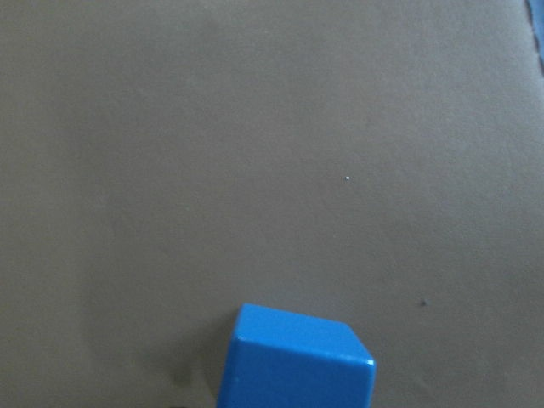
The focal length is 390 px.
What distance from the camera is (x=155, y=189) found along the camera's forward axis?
18.2 centimetres

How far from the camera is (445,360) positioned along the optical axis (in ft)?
0.593

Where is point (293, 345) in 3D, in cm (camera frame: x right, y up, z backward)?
(0.7, -4.8, -13.1)

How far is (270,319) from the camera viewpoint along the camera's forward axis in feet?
0.523

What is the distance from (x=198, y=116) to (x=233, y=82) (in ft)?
0.075

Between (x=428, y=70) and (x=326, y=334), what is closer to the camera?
(x=326, y=334)

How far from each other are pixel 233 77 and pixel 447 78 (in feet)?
0.335

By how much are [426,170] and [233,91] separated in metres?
0.098

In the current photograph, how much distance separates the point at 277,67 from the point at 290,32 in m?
0.018

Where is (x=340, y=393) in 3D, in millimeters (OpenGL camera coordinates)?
(22, -62, -128)

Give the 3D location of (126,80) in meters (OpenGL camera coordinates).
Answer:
(-0.069, 0.057, -0.184)

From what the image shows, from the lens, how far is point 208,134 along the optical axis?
18.4cm

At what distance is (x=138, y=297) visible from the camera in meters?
0.179

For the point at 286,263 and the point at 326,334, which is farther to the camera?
the point at 286,263

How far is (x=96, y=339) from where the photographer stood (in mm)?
178

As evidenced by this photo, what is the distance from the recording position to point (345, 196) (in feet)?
0.603

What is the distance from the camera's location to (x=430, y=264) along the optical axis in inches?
7.20

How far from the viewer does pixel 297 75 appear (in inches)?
7.33

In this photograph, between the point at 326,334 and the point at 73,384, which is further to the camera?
the point at 73,384

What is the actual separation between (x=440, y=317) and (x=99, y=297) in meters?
0.157

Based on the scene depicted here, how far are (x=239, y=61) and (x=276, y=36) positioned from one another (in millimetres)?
21
